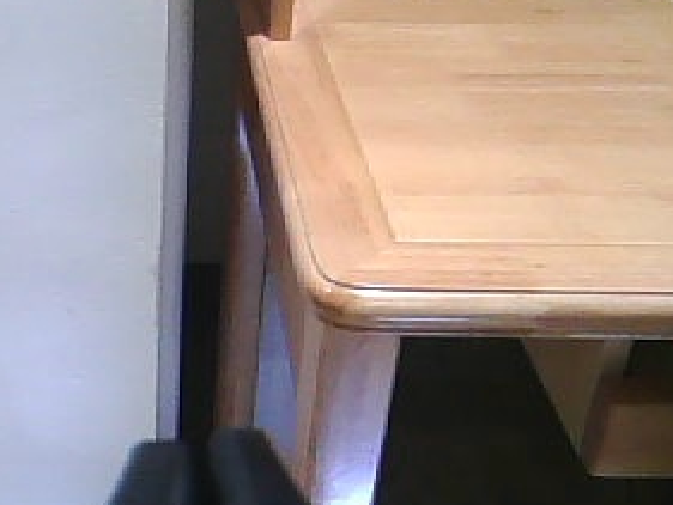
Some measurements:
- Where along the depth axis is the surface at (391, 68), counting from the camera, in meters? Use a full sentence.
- The z-distance from the camera to the surface at (391, 68) is 0.740m.
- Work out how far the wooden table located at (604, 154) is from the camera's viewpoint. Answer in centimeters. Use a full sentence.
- The wooden table located at (604, 154) is at a depth of 66.4cm.
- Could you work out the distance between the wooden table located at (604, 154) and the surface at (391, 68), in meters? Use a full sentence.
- Between the wooden table located at (604, 154) and the surface at (391, 68), the distance is 0.147m.
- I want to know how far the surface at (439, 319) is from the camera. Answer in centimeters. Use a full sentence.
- The surface at (439, 319) appears at a camera distance of 52.9cm.
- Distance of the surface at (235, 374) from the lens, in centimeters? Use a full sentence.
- The depth of the surface at (235, 374) is 104.3cm.
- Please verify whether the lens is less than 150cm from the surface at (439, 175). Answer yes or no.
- Yes
